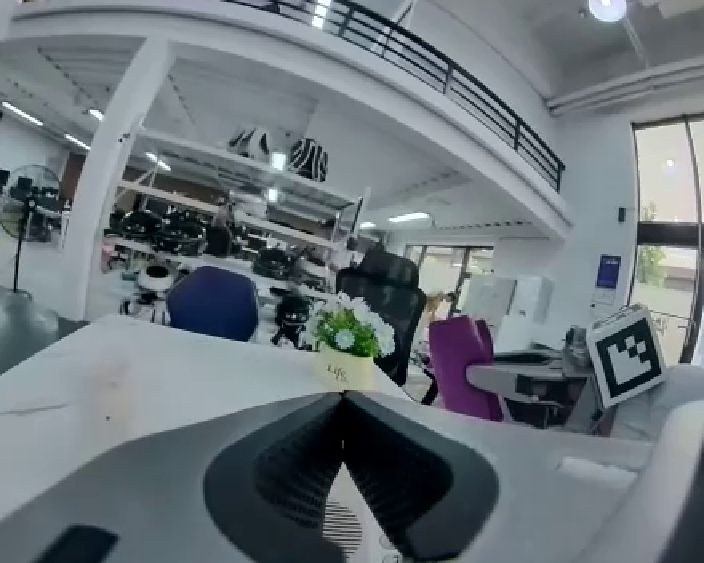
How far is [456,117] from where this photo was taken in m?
1.91

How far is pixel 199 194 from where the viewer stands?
5.47 metres

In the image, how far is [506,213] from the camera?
11.409ft

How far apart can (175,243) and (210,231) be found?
1.518 feet

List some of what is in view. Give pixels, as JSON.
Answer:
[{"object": "keypad", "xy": [370, 551]}]

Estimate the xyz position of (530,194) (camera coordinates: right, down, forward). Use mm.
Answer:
(2216, -1053, 2510)

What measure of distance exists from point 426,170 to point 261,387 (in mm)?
3412

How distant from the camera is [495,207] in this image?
3.40 meters

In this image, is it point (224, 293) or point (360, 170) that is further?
point (360, 170)

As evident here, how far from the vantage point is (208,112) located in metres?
2.68

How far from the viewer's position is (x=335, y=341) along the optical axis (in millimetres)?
455

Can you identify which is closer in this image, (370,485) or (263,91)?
(370,485)

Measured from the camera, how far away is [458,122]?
193.1 cm

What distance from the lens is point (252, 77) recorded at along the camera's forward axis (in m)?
1.57

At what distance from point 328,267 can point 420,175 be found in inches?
86.50

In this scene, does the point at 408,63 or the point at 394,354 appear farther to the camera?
the point at 408,63

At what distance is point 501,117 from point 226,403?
374.5 centimetres

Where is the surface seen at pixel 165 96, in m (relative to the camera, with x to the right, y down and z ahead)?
(-2.446, -2.428, 2.167)
